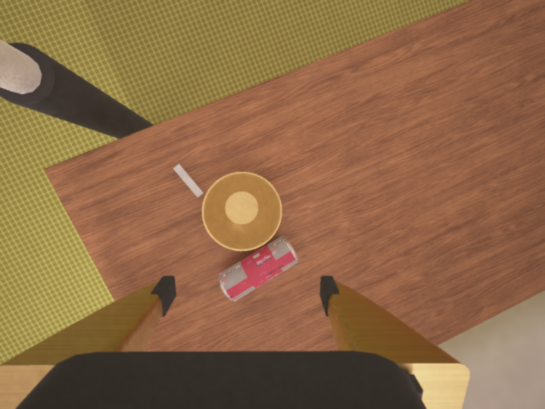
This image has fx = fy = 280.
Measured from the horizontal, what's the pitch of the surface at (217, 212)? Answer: 49 deg
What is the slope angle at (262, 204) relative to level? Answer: 44 deg
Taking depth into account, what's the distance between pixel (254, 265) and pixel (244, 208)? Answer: 10.1 cm
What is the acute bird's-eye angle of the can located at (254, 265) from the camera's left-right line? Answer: 30 deg
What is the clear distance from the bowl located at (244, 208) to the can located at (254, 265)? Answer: 1.9 cm
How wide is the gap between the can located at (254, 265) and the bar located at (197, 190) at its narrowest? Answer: 13.1 cm
